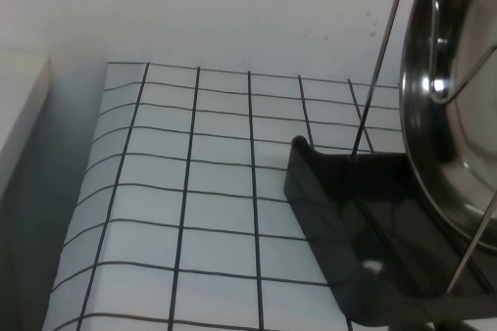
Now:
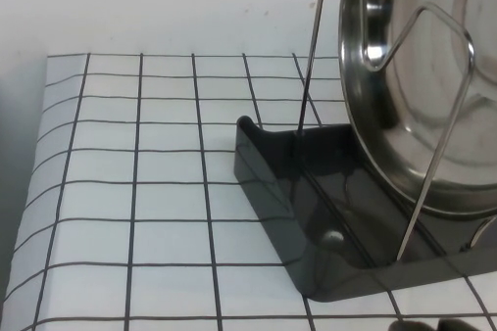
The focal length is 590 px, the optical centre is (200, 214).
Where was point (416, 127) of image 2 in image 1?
[473, 164]
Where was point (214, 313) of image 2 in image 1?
[256, 326]
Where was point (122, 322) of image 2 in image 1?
[165, 324]
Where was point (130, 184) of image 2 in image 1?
[181, 192]
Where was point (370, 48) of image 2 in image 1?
[436, 80]
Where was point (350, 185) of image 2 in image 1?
[398, 214]
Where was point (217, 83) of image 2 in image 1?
[271, 102]
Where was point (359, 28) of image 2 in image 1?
[426, 61]
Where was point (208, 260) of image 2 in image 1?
[253, 273]
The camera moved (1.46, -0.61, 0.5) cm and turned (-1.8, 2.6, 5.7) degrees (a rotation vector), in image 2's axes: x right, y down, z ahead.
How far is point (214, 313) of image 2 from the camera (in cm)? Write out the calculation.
In image 1: (256, 326)
Lens distortion: small
With the camera's turn undone = (256, 326) rotated by (1.8, -2.6, -5.7) degrees = (239, 302)
Parallax in x = 239 - 214 = 25 px
Pixels from centre = 239 - 200 = 39 px
Depth = (focal length · move right - pixels from centre · move ahead) / parallax = (590 · 1.46 - 39 · 0.5) / 25 = (861.4 - 19.5) / 25 = 841.9 / 25 = 33.7 cm
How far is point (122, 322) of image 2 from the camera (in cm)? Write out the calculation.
In image 1: (165, 324)
Lens distortion: small
With the camera's turn undone = (165, 324) rotated by (1.8, -2.6, -5.7) degrees = (149, 310)
Parallax in x = 149 - 122 = 27 px
Pixels from centre = 149 - 200 = -51 px
Depth = (focal length · move right - pixels from centre · move ahead) / parallax = (590 · 1.46 - (-51) · 0.5) / 27 = (861.4 - (-25.5)) / 27 = 886.9 / 27 = 32.8 cm
